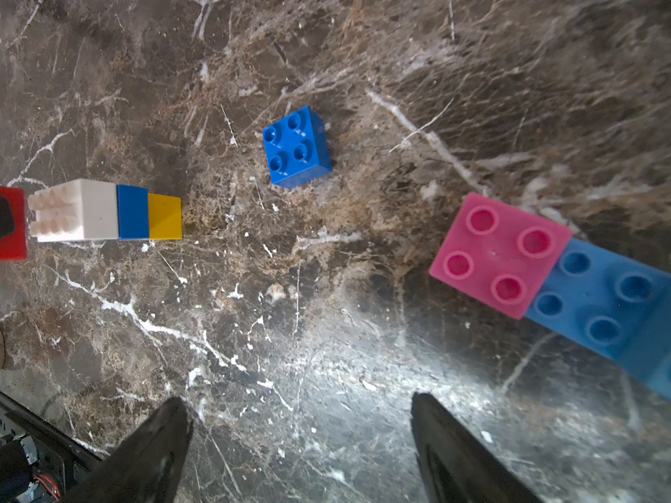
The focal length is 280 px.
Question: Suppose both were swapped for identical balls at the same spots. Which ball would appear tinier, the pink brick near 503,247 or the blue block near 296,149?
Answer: The blue block.

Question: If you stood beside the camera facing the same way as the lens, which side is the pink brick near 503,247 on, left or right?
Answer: Right.

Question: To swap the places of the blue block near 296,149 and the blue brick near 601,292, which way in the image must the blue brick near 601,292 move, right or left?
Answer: Left.

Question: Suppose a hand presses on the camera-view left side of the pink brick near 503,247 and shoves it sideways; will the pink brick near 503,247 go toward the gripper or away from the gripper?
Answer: Away from the gripper.

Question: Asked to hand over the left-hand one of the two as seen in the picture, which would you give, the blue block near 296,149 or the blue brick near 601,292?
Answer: The blue block.

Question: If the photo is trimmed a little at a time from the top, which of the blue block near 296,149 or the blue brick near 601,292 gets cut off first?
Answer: The blue block.

